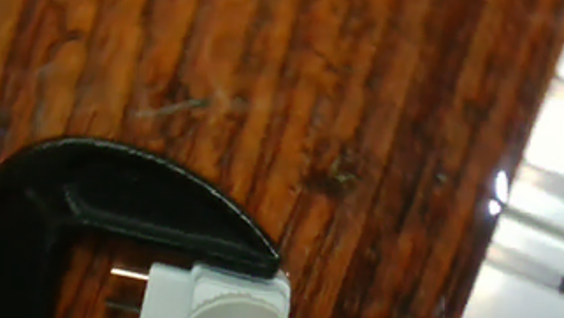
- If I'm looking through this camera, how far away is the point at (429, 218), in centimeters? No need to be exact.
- 36 centimeters
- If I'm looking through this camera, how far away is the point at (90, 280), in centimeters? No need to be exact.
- 36 centimeters
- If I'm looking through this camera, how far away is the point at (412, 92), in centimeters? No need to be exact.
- 36 centimeters
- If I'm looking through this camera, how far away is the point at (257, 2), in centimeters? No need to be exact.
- 35 centimeters
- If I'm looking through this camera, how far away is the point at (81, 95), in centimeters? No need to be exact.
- 36 centimeters
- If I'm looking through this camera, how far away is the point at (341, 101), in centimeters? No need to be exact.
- 36 centimeters
